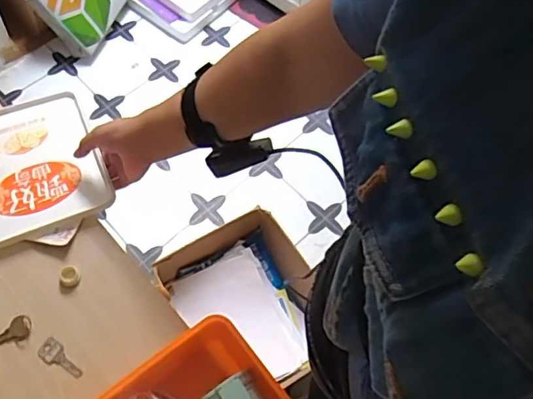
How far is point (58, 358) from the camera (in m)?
0.560
